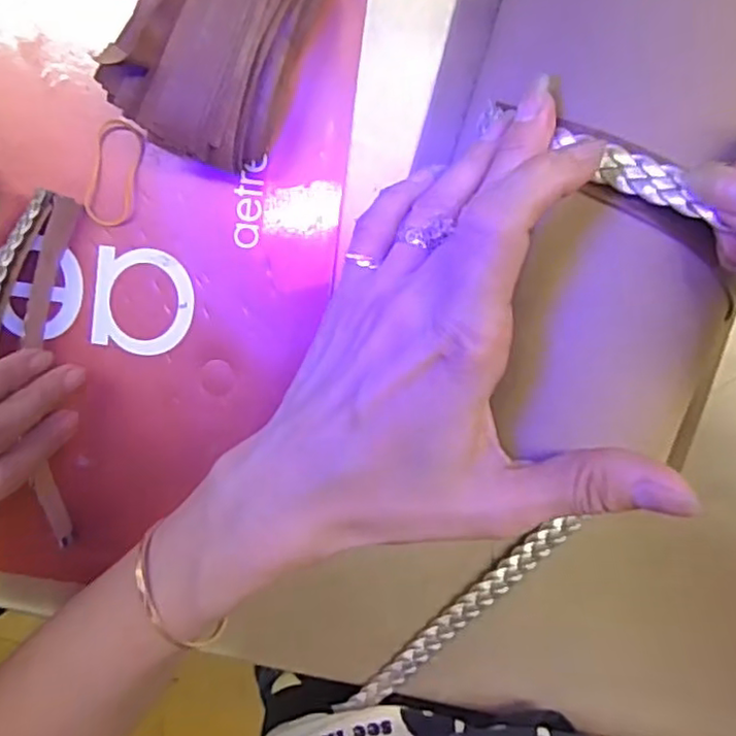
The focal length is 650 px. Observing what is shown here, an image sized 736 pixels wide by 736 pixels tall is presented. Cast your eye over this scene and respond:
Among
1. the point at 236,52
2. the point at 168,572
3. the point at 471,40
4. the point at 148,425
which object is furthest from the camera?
the point at 148,425

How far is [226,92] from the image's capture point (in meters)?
0.277

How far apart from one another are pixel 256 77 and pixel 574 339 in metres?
0.176

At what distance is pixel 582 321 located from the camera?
0.721 ft

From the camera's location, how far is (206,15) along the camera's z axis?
265mm

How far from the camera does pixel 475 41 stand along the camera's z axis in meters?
0.300

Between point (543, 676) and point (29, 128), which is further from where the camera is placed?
point (543, 676)

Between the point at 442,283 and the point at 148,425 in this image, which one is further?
the point at 148,425

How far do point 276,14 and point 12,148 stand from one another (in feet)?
0.521

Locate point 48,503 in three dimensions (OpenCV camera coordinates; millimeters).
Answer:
(-170, 71, 337)

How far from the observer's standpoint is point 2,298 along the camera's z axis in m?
0.317

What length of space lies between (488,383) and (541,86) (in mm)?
103

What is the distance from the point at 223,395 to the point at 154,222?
97 millimetres

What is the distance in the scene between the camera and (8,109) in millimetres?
313

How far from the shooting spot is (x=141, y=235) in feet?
1.063

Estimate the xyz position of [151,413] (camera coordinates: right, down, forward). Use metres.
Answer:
(-0.116, 0.023, 0.339)

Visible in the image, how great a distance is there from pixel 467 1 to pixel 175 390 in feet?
0.784

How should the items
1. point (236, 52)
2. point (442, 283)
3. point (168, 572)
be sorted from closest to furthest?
point (442, 283), point (168, 572), point (236, 52)

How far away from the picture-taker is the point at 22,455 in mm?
290

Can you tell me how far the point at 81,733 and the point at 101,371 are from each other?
0.528 ft

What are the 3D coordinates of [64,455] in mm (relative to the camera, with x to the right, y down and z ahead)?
(-167, 47, 347)

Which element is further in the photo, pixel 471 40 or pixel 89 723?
pixel 471 40

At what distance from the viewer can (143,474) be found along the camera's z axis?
1.134 feet
